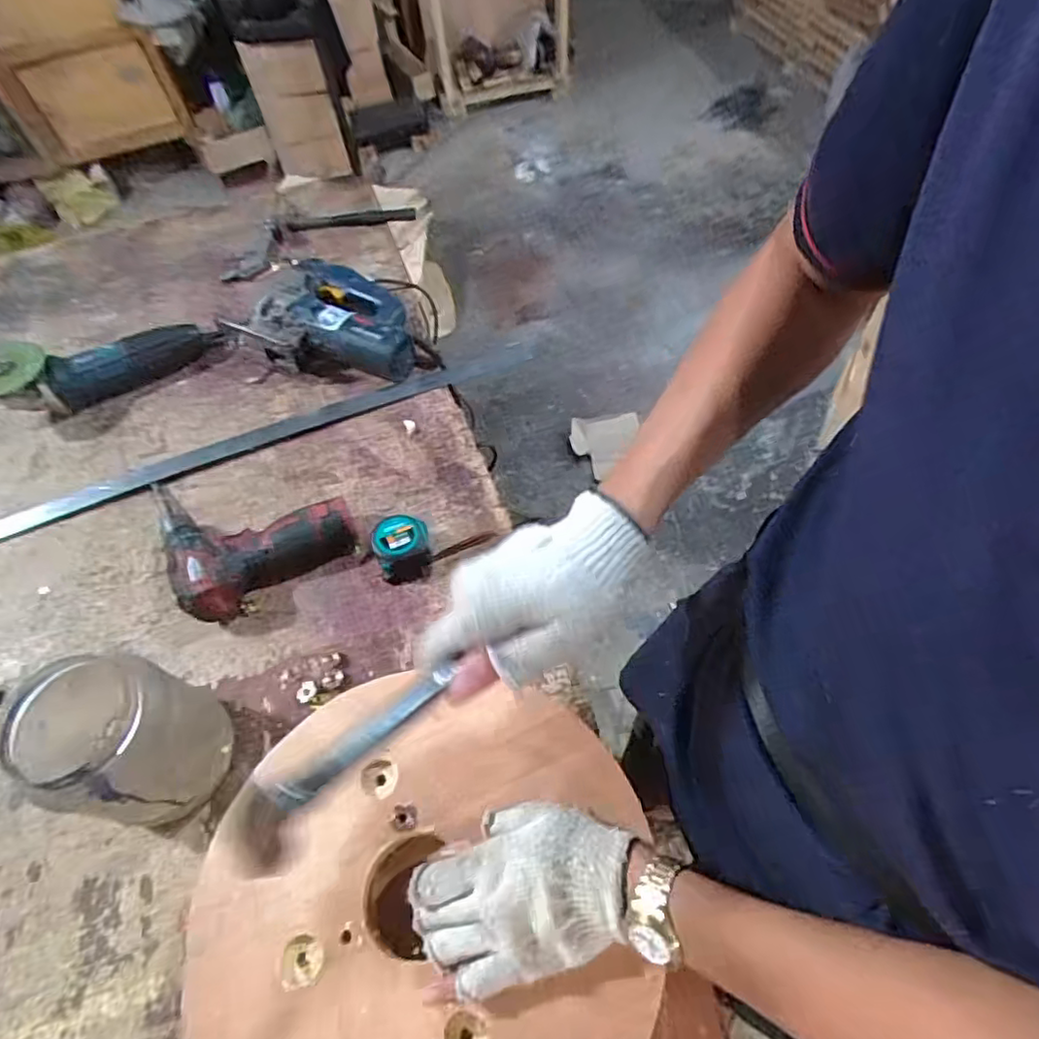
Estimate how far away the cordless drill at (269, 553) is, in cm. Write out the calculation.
Endpoints: (161, 535), (357, 549)
Actual size ≈ 22.6 cm
Size in the image = sqrt((357 - 161)^2 + (549 - 535)^2) = 196 px
Focal length ≈ 620 px
Depth = focal length * actual size / size in the image = 620 * 22.6 / 196 = 71.5 cm
